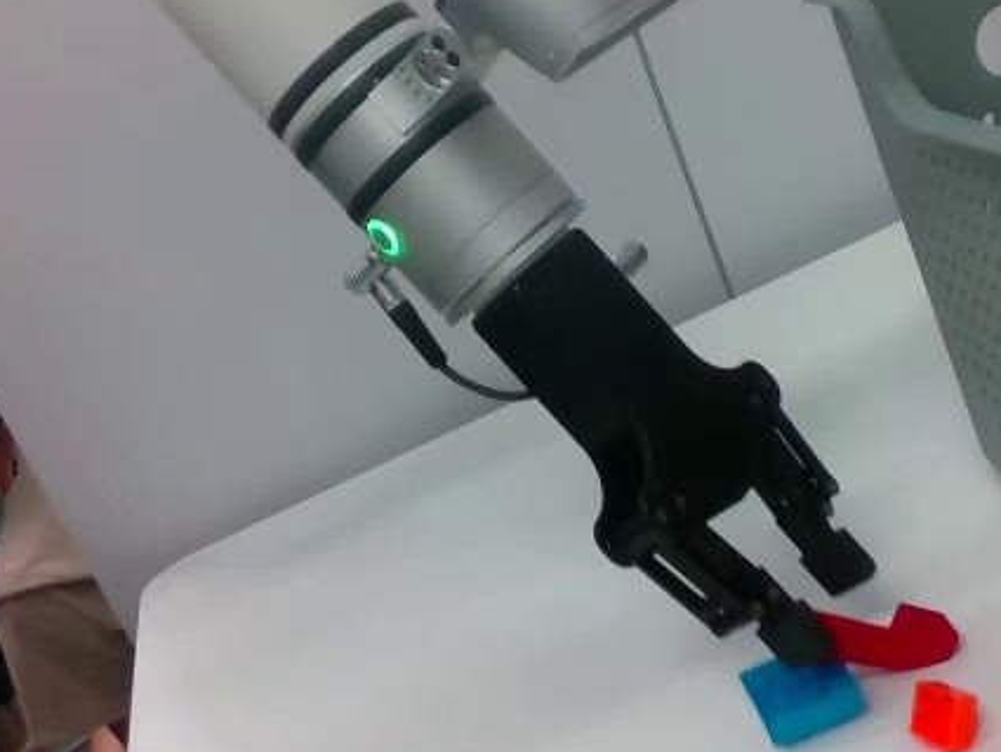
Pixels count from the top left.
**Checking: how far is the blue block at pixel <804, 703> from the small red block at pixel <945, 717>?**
That's roughly 4.9 cm.

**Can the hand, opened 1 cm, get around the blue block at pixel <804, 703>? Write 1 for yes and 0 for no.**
0

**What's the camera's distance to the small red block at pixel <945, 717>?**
I'd say 41.8 cm.

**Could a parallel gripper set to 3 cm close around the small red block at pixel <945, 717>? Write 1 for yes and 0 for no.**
1

